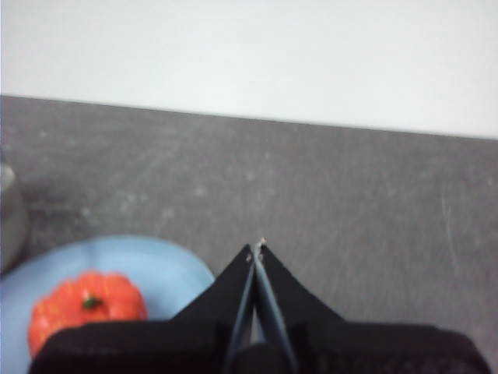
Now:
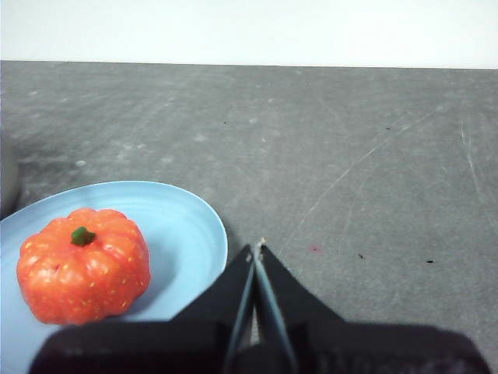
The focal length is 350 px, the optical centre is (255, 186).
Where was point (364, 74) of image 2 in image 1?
[355, 134]
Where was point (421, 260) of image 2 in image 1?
hidden
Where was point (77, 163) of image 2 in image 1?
[82, 212]
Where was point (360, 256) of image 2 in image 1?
hidden
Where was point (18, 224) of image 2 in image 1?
[26, 276]
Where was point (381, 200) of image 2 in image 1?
[365, 268]
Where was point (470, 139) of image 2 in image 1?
[449, 208]
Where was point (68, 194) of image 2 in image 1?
[75, 248]
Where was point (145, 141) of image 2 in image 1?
[148, 192]
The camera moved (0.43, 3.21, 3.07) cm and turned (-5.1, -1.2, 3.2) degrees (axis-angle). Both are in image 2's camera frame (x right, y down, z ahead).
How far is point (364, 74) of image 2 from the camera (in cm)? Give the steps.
Match in image 1: (355, 134)
Lens distortion: small
With the camera's turn undone = (355, 134) rotated by (5.1, 1.2, -3.2) degrees = (361, 95)
Shift in y = 95 - 74 = 21 px
Pixels from centre = 95 - 186 = -91 px
Depth = (focal length * move down - pixels from centre * move ahead) / shift = (350 * 3.21 - (-91) * 3.07) / 21 = (1123.5 - (-279.37)) / 21 = 1402.87 / 21 = 66.8 cm
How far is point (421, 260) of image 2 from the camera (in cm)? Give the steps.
Match in image 1: hidden, so can't triangulate
Estimated depth ~ 28.0 cm
